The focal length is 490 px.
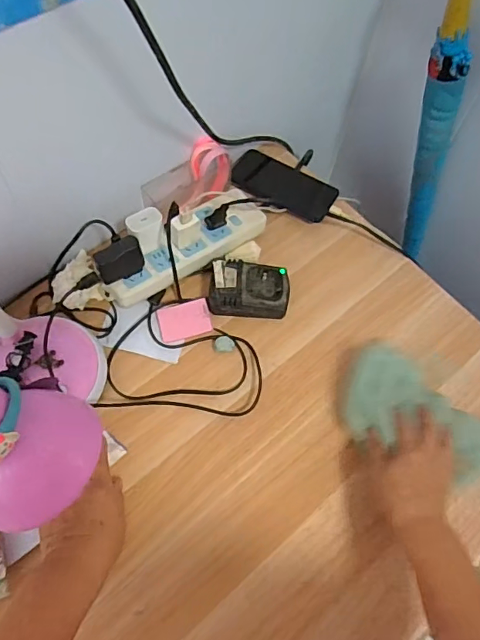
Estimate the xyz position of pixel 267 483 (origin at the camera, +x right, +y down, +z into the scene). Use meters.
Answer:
(0.031, 0.187, 0.561)

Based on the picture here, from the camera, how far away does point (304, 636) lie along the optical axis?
1.641ft

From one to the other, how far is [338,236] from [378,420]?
27.5 centimetres

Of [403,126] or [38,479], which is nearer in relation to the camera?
[38,479]

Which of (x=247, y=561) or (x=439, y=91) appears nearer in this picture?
(x=247, y=561)

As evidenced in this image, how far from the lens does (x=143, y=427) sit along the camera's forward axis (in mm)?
580

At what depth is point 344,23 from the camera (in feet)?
2.41

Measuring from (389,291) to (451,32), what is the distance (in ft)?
1.04

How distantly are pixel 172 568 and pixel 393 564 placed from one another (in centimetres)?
23.6

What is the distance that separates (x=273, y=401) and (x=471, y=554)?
0.898 feet

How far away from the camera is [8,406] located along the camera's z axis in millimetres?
347

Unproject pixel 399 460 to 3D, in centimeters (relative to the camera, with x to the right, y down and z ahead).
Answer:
(16.4, 14.5, 50.7)

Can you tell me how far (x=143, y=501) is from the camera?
54.3 centimetres

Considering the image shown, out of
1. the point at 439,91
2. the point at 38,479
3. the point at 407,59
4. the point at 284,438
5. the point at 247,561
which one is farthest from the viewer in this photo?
the point at 407,59

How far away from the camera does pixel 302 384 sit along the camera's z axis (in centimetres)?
60.8

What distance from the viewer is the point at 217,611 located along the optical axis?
0.51 metres

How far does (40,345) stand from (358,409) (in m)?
0.37

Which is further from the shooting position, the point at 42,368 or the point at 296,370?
the point at 296,370

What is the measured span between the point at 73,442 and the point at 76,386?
19.2cm

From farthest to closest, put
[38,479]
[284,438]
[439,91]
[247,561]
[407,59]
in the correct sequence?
[407,59] → [439,91] → [284,438] → [247,561] → [38,479]

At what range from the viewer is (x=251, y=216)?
26.60 inches

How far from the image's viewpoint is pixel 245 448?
1.884ft

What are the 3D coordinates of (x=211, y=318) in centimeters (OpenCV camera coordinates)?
(-3.7, -0.2, 63.1)
